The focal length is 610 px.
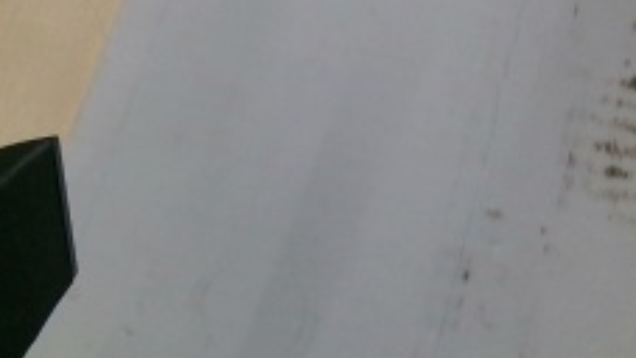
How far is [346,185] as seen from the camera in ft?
0.97

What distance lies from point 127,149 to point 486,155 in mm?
178

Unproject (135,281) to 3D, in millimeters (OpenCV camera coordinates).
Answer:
(-89, 49, 297)

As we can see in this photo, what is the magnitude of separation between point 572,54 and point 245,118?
166mm

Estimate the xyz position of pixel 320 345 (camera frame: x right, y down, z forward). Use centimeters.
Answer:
(0.1, 7.7, 28.7)

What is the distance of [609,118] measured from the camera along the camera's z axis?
29.4 cm

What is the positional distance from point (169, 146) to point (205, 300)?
0.08 m

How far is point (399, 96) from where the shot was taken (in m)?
0.30

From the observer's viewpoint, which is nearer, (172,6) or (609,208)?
(609,208)

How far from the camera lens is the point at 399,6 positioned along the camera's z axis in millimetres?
309

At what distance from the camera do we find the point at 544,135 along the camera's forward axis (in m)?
0.29

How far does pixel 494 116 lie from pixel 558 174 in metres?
0.04

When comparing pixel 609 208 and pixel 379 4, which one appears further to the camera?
pixel 379 4

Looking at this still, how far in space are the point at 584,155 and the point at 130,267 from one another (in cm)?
22.6

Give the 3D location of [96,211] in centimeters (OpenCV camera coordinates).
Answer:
(-11.1, 1.6, 30.4)

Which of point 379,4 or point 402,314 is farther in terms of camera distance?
point 379,4

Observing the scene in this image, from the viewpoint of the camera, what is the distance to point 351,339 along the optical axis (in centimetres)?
28.6

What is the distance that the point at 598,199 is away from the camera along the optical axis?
0.29 metres

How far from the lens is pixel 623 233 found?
286 millimetres

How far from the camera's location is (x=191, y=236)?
0.979 feet

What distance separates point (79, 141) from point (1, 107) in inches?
2.63
